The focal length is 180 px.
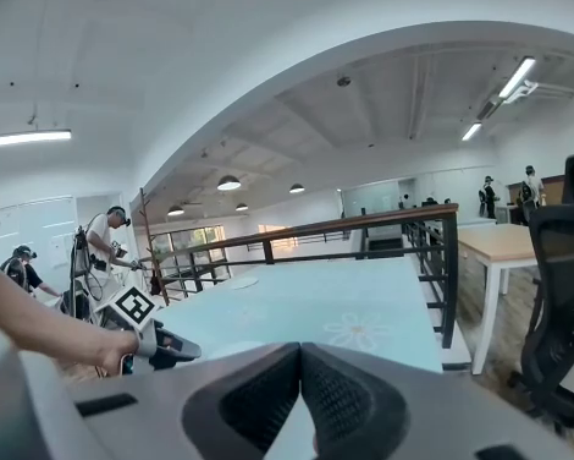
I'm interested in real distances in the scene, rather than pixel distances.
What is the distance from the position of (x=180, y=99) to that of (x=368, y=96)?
372.6 cm

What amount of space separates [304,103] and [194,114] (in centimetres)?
294.0

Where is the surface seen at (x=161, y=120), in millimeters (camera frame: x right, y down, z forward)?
(-1813, -1614, 2264)

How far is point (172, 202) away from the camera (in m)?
5.716

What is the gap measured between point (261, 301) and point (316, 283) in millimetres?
236

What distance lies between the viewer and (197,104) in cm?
174.5

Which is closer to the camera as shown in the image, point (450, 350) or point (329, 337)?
point (329, 337)

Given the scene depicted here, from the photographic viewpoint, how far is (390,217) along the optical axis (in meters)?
0.955

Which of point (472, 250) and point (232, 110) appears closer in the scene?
point (472, 250)

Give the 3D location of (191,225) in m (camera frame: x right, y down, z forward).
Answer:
(-3.276, -0.194, 6.007)

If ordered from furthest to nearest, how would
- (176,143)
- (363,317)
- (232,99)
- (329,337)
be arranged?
(176,143), (232,99), (363,317), (329,337)

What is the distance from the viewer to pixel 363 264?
2.807 ft

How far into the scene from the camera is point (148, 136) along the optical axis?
258.6 cm

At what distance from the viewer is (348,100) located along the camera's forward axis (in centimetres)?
372.6

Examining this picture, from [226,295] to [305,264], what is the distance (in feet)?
1.641

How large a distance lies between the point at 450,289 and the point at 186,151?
2.771 metres

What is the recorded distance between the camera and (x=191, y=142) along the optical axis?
1884mm

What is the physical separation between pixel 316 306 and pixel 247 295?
0.336 metres

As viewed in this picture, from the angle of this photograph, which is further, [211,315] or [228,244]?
[228,244]

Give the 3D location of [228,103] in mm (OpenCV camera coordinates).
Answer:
(-517, -1118, 1465)

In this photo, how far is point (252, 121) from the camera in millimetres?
4183

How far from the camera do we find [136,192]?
299.6 cm

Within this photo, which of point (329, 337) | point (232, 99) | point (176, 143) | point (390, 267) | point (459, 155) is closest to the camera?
point (329, 337)
